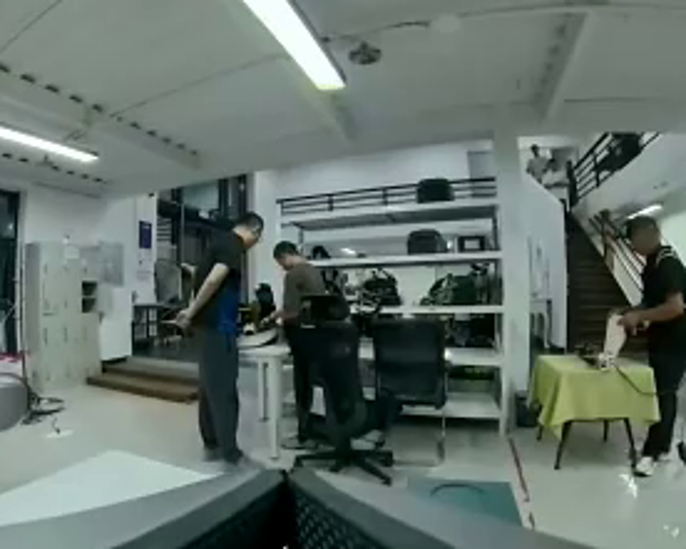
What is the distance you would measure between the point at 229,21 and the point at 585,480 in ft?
11.748

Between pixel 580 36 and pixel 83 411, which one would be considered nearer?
pixel 580 36

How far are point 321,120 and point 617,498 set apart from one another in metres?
3.806

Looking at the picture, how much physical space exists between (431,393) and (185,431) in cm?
198.5

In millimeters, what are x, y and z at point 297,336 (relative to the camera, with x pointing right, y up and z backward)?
(-245, -335, -1983)

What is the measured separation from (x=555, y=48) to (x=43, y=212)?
5614mm

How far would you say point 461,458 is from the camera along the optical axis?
236.4cm

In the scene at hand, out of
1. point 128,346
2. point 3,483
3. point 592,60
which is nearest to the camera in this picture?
point 3,483

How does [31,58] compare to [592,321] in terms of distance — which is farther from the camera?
[592,321]

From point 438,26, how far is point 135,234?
4.968 m

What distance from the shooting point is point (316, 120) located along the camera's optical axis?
3.611 meters

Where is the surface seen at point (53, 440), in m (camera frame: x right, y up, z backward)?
(-2.202, -1.285, -2.216)

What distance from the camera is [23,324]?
11.370ft

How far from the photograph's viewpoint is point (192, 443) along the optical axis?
251.8 centimetres

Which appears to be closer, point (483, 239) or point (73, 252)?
point (483, 239)

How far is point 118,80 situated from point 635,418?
170.95 inches

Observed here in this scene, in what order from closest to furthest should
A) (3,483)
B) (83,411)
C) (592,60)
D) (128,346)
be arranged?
(3,483)
(592,60)
(83,411)
(128,346)

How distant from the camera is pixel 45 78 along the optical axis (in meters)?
2.194

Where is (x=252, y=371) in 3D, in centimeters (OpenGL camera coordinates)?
(-114.0, -123.4, -455.0)

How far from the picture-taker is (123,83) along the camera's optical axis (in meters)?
2.519

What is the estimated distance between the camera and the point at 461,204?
115.34 inches

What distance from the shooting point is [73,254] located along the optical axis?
12.904ft

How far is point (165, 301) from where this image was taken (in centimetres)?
509.5
